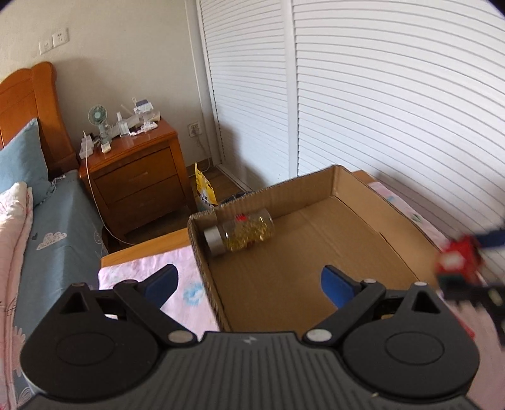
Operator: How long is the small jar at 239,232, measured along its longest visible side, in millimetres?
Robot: 93 millimetres
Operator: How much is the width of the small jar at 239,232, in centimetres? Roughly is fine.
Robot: 4 centimetres
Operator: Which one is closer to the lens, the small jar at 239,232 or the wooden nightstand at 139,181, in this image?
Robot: the small jar
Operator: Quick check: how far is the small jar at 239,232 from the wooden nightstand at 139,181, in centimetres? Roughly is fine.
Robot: 84 centimetres
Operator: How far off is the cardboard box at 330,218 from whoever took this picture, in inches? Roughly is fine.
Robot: 14 inches
